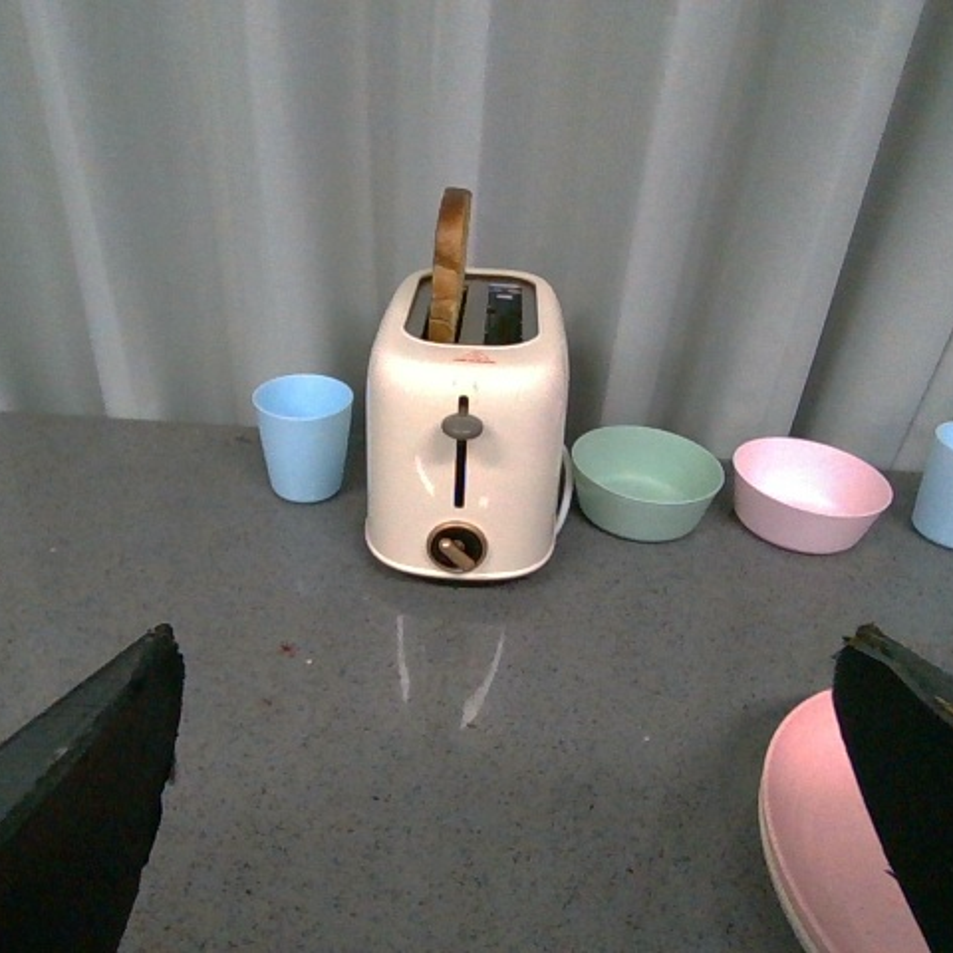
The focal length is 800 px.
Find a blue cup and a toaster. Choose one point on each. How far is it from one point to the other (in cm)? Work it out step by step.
Blue cup: pixel (304, 455), depth ~ 62.3 cm
Toaster: pixel (467, 411), depth ~ 47.7 cm
Offset across the image ~ 12.3 cm
Depth offset = 62.3 - 47.7 = 14.6 cm
Total distance = sqrt(offset across the image**2 + depth offset**2) = sqrt(12.3**2 + 14.6**2) = 19.1 cm
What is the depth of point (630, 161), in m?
0.611
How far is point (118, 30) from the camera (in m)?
0.592
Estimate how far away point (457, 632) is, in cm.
52.7
